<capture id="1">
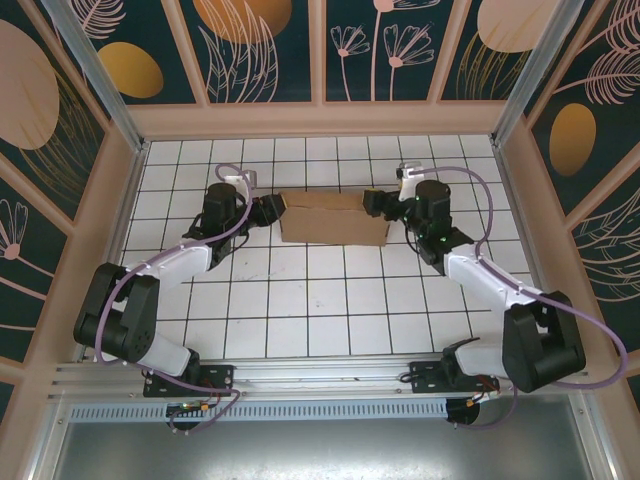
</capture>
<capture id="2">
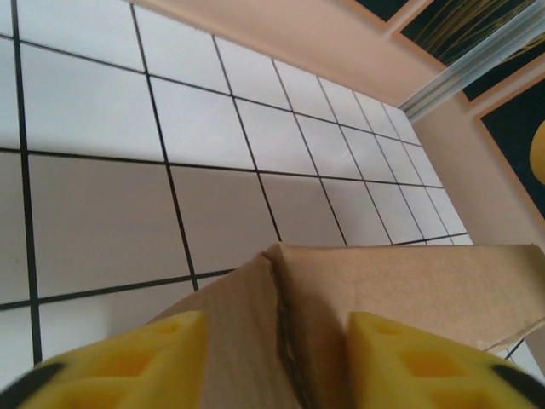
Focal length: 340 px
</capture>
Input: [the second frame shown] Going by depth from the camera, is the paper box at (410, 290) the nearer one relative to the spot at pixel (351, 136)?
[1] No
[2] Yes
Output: [2]
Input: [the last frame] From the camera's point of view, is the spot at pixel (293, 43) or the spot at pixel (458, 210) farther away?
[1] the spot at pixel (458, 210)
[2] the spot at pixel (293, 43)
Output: [1]
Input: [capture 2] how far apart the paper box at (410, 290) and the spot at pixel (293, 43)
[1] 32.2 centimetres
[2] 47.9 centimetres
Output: [2]
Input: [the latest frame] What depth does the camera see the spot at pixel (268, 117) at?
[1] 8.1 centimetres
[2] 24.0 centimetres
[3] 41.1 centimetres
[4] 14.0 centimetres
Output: [3]
